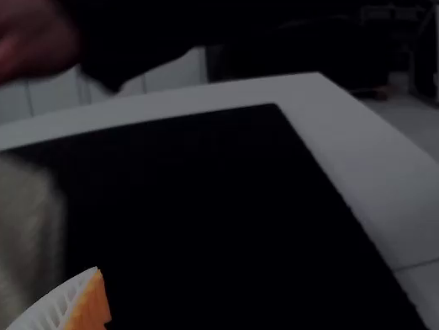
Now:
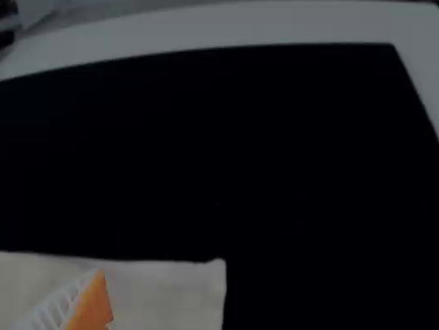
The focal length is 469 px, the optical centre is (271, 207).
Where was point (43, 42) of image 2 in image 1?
out of view
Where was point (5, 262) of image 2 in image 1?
out of view
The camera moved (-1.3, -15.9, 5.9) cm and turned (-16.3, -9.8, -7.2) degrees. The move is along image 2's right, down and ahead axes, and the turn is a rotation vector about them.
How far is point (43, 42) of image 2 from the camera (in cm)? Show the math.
Same point in image 1: out of view, so can't triangulate
Depth: about 96.5 cm
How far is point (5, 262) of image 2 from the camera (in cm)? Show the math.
Same point in image 1: out of view, so can't triangulate
Depth: about 42.2 cm
